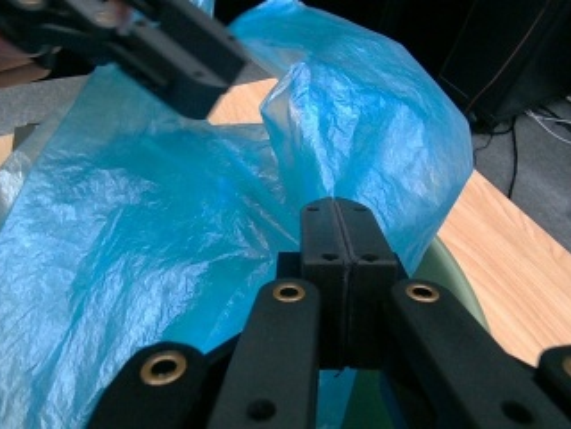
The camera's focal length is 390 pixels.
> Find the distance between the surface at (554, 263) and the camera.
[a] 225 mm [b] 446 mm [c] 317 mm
b
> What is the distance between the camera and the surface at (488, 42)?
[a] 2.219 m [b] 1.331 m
b
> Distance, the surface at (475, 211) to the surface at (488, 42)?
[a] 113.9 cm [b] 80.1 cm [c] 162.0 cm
a
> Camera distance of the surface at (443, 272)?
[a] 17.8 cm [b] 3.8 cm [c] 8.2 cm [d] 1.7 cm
a
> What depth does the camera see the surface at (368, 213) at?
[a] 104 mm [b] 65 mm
a
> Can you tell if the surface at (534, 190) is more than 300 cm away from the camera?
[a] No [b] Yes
a
